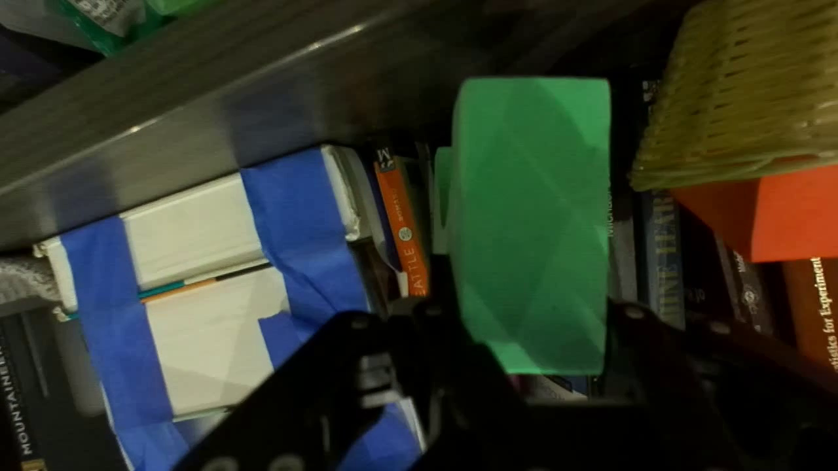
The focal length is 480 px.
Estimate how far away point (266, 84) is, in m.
0.143
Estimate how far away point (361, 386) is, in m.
0.113
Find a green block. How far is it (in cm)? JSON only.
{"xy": [533, 197], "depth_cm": 11.7}
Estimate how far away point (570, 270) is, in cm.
11.8
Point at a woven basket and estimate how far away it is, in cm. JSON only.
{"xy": [743, 98], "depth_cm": 14.3}
